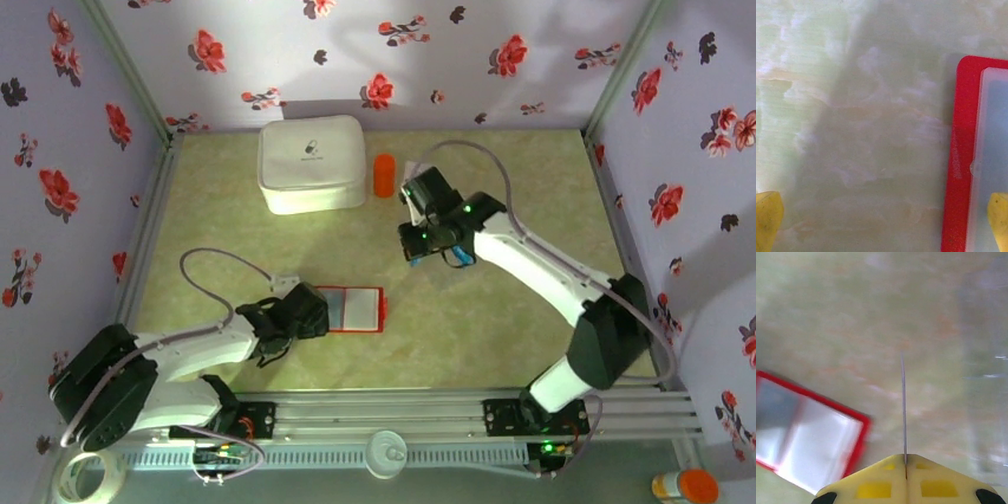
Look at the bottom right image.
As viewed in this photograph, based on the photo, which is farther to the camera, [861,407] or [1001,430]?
[861,407]

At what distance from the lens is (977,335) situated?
233 mm

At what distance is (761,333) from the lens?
298mm

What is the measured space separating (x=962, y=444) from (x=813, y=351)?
0.200 metres

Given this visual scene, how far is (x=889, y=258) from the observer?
26.0 centimetres

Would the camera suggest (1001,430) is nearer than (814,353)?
Yes

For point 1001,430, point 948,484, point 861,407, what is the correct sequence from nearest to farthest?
point 948,484 < point 1001,430 < point 861,407

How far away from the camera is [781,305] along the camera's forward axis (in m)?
0.292

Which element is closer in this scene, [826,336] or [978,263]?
[978,263]

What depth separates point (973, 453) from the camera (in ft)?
0.751

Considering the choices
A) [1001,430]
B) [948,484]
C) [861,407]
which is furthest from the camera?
[861,407]

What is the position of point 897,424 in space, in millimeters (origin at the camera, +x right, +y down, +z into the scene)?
(17, 51, 251)

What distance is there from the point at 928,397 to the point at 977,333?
85 millimetres

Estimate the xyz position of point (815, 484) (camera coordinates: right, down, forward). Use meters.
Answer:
(-0.076, 0.121, 0.265)

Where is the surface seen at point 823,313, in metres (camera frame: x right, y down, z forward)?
(-0.069, -0.077, 0.278)

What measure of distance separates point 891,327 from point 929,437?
128 millimetres

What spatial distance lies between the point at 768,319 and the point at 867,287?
13.3cm

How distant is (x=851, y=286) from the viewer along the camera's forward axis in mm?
271

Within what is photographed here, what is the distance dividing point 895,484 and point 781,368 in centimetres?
25.9

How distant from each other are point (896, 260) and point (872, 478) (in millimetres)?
251

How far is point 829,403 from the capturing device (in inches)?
10.56

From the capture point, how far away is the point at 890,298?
258 millimetres

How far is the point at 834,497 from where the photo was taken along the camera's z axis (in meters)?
0.063
